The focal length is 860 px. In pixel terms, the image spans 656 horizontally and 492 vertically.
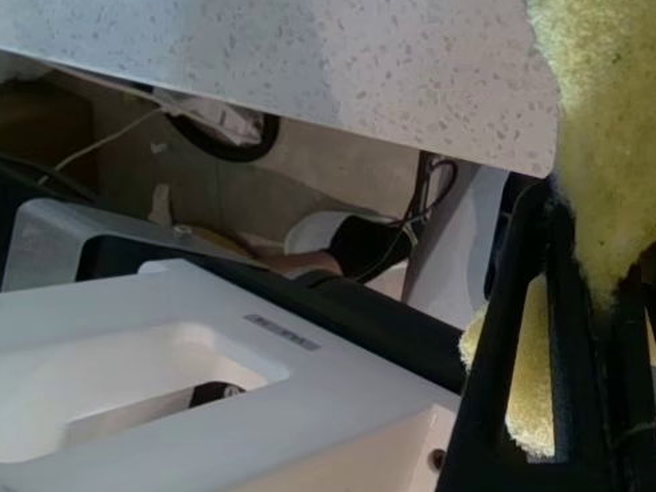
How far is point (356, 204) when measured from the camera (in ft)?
4.619

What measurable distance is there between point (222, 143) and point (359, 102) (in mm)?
1248

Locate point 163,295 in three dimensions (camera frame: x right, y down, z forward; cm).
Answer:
(-7.3, 2.2, 42.1)

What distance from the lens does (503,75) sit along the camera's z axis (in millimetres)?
282

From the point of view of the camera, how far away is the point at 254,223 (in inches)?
61.93

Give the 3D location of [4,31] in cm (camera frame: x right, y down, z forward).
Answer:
(-14.8, -10.1, 44.4)

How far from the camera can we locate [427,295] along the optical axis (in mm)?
1163

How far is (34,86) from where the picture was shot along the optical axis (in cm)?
175.2

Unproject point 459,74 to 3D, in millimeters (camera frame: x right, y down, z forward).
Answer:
(45, -59, 292)

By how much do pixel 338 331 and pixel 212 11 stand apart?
16.1 cm

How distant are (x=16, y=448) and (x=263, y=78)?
16.2 cm

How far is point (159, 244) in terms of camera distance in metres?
0.478

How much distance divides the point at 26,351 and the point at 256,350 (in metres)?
0.095

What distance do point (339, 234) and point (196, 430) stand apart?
1.069 metres

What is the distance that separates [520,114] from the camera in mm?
283

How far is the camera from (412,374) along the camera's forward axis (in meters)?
0.396

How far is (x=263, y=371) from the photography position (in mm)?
384

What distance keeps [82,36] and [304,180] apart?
1.074 meters
